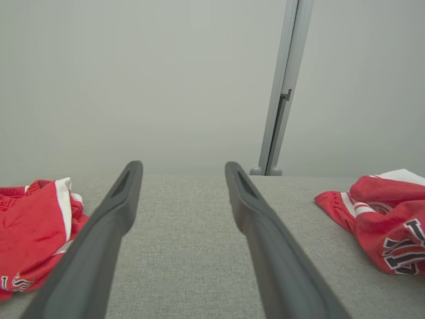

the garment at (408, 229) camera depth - 21.9 cm
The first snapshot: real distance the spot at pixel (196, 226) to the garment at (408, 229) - 22.6 cm
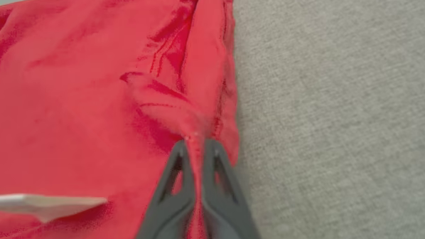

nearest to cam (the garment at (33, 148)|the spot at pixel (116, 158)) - the spot at pixel (116, 158)
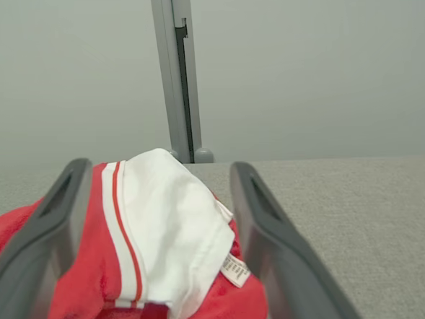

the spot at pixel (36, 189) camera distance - 39.9 cm
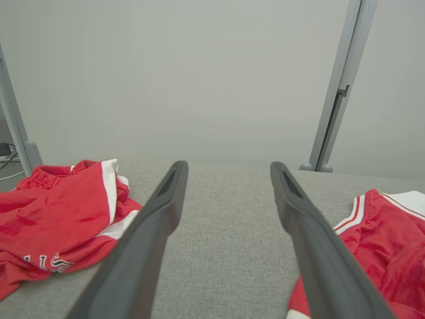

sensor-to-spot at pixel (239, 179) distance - 37.8 cm
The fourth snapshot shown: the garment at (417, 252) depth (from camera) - 20.3 cm
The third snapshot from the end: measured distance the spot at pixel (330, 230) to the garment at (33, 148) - 15.3 cm
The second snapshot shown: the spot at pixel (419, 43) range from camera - 16.5 cm
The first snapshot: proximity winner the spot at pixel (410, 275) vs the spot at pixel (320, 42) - the spot at pixel (410, 275)
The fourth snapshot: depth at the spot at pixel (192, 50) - 59.1 cm
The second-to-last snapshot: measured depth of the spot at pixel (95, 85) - 66.7 cm
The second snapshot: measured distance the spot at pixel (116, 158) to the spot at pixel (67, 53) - 11.4 cm
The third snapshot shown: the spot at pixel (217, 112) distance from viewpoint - 68.7 cm
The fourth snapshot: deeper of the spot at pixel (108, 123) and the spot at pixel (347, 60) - the spot at pixel (108, 123)
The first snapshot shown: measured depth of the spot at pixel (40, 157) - 66.6 cm
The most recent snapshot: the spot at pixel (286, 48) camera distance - 55.5 cm
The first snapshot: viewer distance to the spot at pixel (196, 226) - 30.1 cm
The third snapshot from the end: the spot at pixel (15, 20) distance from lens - 28.1 cm
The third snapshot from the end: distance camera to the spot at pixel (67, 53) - 23.4 cm
